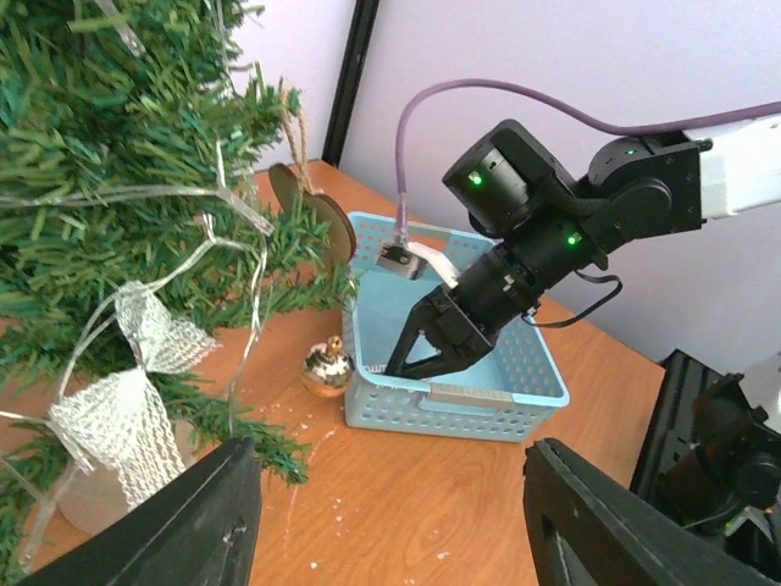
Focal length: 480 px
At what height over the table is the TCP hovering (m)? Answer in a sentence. The drop is 0.291 m.
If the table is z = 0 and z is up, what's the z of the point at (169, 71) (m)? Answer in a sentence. Its height is 0.311 m.
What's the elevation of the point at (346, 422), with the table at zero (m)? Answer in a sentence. Its height is 0.000 m.
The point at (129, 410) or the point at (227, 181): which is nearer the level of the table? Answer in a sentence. The point at (129, 410) is lower.
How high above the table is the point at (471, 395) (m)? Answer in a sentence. Its height is 0.078 m.
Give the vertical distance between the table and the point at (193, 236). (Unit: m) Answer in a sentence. Its height is 0.227 m.
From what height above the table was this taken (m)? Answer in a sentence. The camera is at 0.373 m.
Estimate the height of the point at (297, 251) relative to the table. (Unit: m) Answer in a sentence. It's 0.233 m up.
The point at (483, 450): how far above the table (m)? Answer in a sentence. It's 0.000 m up.
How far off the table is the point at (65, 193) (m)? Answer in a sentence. Its height is 0.275 m.
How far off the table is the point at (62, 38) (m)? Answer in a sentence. It's 0.314 m up.
